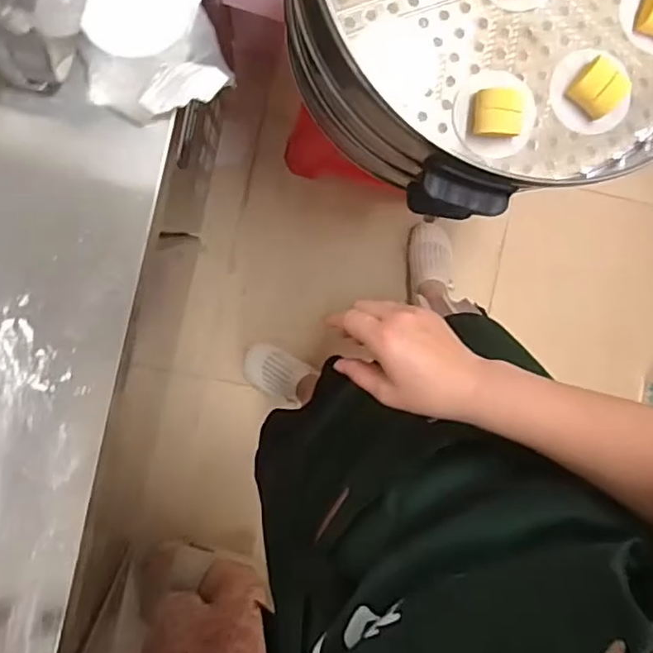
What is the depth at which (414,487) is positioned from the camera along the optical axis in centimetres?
48.8

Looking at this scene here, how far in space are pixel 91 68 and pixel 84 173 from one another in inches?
3.62

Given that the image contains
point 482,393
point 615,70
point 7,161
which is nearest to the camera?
point 482,393

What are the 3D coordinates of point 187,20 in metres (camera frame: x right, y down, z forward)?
(-0.125, -0.276, 0.499)

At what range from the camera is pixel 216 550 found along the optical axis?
1430mm

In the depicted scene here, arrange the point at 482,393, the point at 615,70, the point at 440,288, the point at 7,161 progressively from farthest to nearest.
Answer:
the point at 440,288, the point at 615,70, the point at 7,161, the point at 482,393

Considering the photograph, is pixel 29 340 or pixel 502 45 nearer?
pixel 29 340

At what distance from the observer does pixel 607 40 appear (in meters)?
0.643

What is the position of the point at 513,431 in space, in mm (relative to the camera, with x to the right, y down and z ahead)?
(133, 70, 431)

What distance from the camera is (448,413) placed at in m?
0.455

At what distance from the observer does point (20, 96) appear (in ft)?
1.682

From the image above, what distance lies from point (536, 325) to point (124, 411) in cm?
93.3

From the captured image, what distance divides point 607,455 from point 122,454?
953mm

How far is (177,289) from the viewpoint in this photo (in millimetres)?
1176

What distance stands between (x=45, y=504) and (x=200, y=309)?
0.795m

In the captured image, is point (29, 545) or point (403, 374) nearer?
point (403, 374)

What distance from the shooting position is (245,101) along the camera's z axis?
120.1cm

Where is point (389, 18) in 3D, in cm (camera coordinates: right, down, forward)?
(7.1, -34.3, 61.1)

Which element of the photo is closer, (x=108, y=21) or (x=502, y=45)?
(x=108, y=21)

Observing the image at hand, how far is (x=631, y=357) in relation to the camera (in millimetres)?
1473

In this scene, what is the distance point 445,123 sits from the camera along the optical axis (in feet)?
2.134

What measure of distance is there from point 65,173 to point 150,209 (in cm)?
8.2

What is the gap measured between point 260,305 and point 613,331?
0.862 metres
